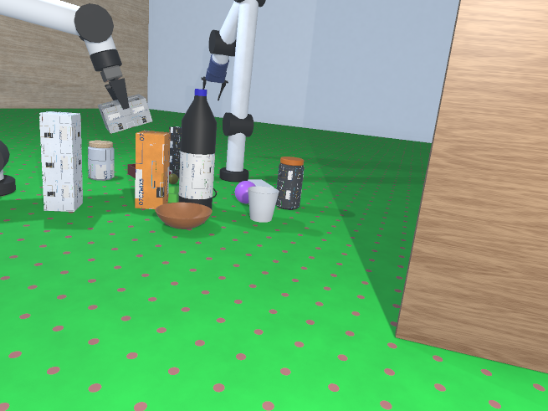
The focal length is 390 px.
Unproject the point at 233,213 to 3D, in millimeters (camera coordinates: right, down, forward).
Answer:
(-107, 22, 1027)

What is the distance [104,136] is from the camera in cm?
218.9

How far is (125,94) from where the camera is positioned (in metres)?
1.04

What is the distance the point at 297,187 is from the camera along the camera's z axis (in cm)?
109.4

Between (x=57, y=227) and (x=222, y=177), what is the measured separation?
649mm

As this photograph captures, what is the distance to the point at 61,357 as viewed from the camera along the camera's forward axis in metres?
0.45

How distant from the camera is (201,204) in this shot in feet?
3.13

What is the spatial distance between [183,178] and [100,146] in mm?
399

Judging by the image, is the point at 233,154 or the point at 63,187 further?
the point at 233,154

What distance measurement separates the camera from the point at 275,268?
732mm

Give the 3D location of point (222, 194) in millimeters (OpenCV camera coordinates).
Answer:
(-159, -34, 1205)

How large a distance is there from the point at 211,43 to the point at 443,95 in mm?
1127

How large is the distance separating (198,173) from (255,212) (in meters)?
0.17

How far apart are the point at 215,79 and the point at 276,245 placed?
94.0 centimetres

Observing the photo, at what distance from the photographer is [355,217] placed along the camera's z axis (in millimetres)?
1105

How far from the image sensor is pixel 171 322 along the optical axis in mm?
535

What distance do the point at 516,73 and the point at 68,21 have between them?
1.00 m

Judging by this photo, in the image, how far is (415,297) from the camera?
527 millimetres

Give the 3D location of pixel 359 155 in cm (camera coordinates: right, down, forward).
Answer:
(53.5, -31.6, 242.7)
